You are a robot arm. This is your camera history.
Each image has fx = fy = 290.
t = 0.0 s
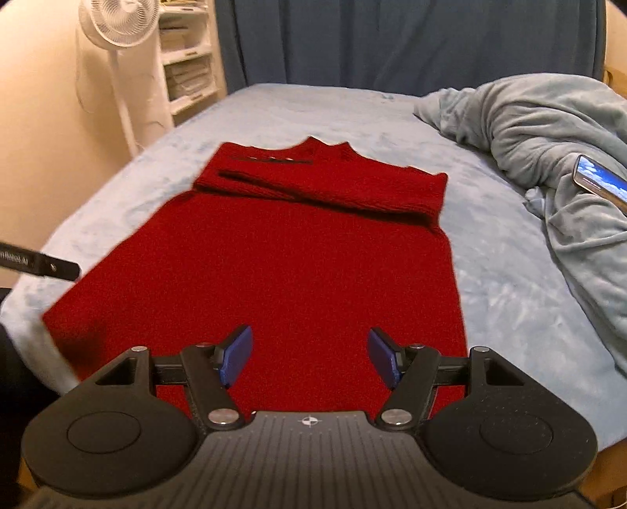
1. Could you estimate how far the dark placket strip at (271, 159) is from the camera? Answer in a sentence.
From where the picture was taken, the dark placket strip at (271, 159) is about 56 centimetres away.
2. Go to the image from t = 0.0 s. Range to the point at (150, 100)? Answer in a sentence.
The distance from the camera to the point at (150, 100) is 96 centimetres.
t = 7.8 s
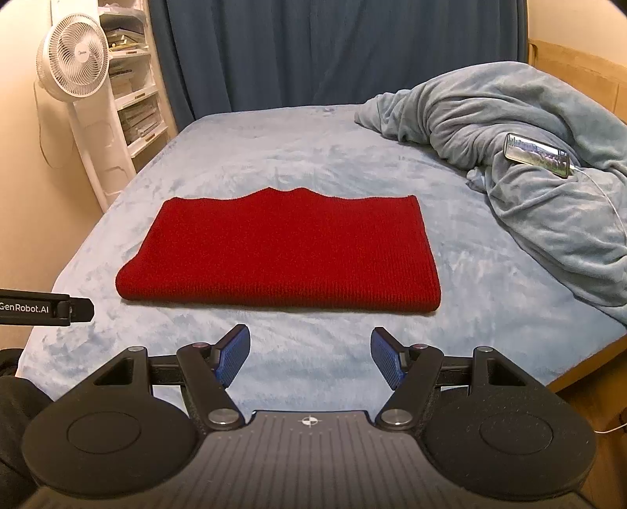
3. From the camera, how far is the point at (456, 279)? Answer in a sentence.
The distance from the camera to the point at (456, 279) is 44 centimetres.
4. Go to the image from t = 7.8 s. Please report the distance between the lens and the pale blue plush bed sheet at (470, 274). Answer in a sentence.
The pale blue plush bed sheet at (470, 274) has a depth from the camera of 44 centimetres.
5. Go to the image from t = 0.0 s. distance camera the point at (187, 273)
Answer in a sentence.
The photo places the point at (187, 273) at a depth of 36 centimetres.
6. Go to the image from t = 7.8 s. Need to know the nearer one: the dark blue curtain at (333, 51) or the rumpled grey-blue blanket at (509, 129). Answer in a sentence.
Comparing how far the dark blue curtain at (333, 51) and the rumpled grey-blue blanket at (509, 129) are from the camera, the nearer is the rumpled grey-blue blanket.
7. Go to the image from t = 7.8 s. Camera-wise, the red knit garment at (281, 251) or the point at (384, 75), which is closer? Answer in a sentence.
Of the red knit garment at (281, 251) and the point at (384, 75), nearest the camera position is the red knit garment at (281, 251).
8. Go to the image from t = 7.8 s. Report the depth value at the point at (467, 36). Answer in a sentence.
As far as I can tell, the point at (467, 36) is 107 centimetres from the camera.
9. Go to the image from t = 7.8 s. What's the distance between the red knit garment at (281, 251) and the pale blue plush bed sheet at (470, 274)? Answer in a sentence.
The actual distance between the red knit garment at (281, 251) and the pale blue plush bed sheet at (470, 274) is close to 32 centimetres.
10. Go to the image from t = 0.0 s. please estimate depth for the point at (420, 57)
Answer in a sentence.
The point at (420, 57) sits 106 centimetres from the camera.
